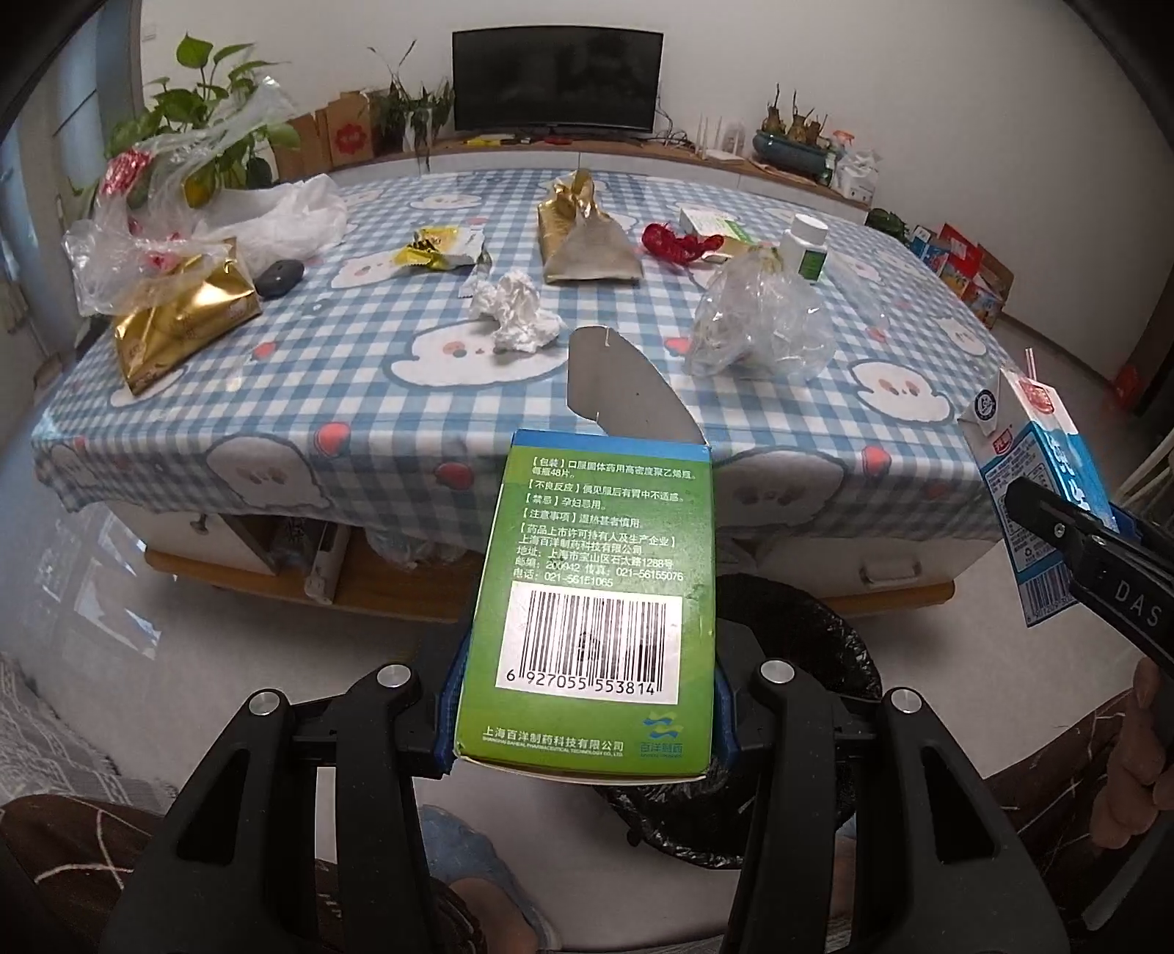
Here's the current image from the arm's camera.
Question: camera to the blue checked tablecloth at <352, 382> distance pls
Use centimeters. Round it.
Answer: approx. 26 cm

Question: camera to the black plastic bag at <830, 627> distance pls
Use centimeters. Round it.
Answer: approx. 39 cm

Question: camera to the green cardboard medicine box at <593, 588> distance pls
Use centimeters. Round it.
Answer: approx. 8 cm

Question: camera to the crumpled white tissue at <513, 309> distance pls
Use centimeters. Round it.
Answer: approx. 28 cm

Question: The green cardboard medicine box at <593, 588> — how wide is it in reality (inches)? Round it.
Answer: approx. 2 in

